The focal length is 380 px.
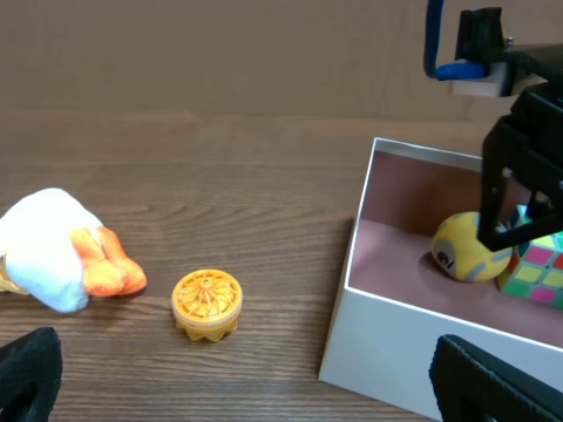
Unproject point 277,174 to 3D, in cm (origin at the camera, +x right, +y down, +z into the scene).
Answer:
(-0.6, -4.5, 46.3)

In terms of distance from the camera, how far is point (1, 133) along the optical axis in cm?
49.0

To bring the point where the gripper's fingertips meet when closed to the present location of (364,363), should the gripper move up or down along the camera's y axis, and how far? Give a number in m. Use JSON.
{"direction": "down", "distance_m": 0.058}

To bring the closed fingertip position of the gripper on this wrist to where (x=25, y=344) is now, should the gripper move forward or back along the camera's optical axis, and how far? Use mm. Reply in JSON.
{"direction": "back", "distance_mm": 18}

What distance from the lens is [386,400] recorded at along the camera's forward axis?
24.7 cm

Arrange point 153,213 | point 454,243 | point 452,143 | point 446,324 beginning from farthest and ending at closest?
1. point 452,143
2. point 153,213
3. point 454,243
4. point 446,324

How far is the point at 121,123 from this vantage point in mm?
538

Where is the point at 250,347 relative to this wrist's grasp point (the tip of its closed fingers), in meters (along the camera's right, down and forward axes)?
(-0.013, 0.063, 0.175)

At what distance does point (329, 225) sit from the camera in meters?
0.391

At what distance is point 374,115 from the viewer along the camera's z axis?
0.627m

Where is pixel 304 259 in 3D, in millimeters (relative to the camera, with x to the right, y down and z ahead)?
(20, 44, 348)

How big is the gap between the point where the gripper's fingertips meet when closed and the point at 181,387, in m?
0.176

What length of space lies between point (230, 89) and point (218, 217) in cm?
27.2

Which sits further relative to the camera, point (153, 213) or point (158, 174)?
point (158, 174)

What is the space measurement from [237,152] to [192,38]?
183mm

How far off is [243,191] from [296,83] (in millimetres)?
240

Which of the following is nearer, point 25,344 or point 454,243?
point 25,344

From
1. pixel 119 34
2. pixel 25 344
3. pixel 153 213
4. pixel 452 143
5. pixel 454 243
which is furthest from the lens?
pixel 452 143

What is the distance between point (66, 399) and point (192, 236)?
17.0 centimetres

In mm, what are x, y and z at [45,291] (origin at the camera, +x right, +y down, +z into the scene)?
(-165, 56, 252)

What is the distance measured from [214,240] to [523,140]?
249 millimetres

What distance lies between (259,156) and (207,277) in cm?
24.2

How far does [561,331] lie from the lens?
1.020ft

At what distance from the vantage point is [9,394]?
70 mm

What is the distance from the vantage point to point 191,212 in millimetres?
388

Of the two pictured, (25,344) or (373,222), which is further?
(373,222)

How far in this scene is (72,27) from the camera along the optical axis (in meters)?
0.501
